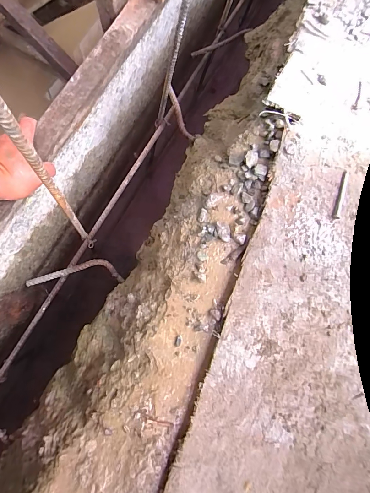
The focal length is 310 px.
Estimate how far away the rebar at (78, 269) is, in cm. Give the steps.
Opposite edges: (25, 284), (123, 279)
Actual span ≈ 17.2 cm
Span in the image = √((123 − 25)² + (284 − 279)²) = 98 px
Depth = focal length × actual span ÷ span in the image = 310 × 17.2 ÷ 98 = 54.4 cm
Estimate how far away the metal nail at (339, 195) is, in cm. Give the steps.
Opposite edges: (346, 171), (335, 219)
Actual span ≈ 6.9 cm
Span in the image = √((346 − 335)² + (219 − 171)²) = 49 px
Depth = focal length × actual span ÷ span in the image = 310 × 6.9 ÷ 49 = 43.7 cm
